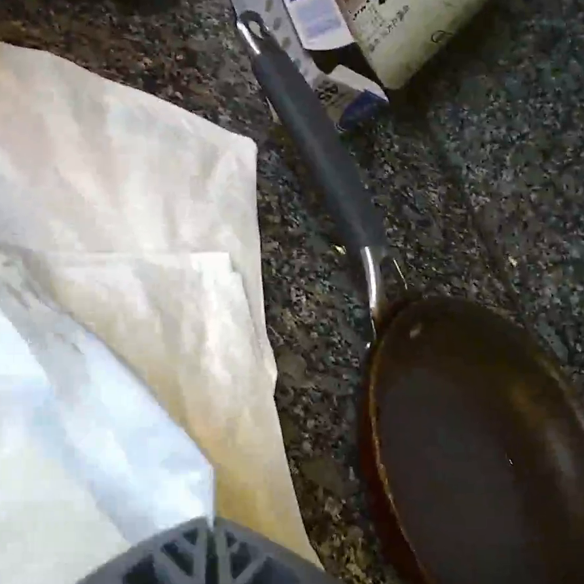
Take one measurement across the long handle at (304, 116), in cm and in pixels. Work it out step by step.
Physical size ≈ 15.9 cm
Edges: (251, 12), (379, 263)
Size in pixels = √((379 − 251)² + (263 − 12)²) = 282 px
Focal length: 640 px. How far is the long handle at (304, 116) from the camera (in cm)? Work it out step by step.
Distance from the camera = focal length × physical size ÷ size in pixels = 640 × 15.9 ÷ 282 = 36.1 cm
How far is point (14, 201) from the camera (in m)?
0.24
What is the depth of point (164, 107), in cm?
30.7
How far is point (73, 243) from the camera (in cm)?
24.8
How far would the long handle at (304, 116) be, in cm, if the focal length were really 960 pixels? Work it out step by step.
Distance from the camera = focal length × physical size ÷ size in pixels = 960 × 15.9 ÷ 282 = 54.1 cm
